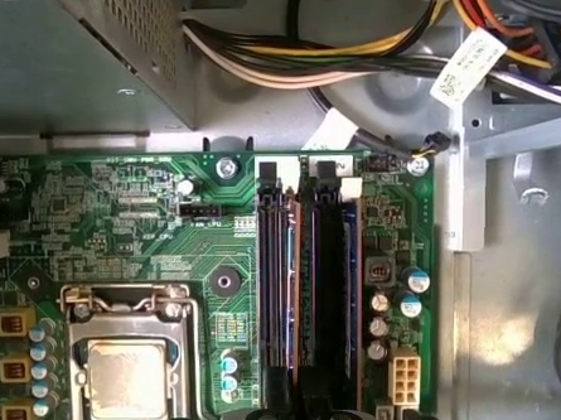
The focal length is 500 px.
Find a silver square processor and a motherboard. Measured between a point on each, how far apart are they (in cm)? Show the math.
Silver square processor: pixel (127, 368), depth ≈ 19.1 cm
Motherboard: pixel (48, 308), depth ≈ 19.5 cm
Offset in the image plane ≈ 3.9 cm
Depth offset = 19.5 − 19.1 = 0.4 cm
Total distance = √(offset in the image plane² + depth offset²) = √(3.9² + 0.4²) = 3.9 cm
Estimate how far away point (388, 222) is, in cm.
19.0
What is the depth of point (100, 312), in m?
0.191
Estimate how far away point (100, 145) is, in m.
0.194
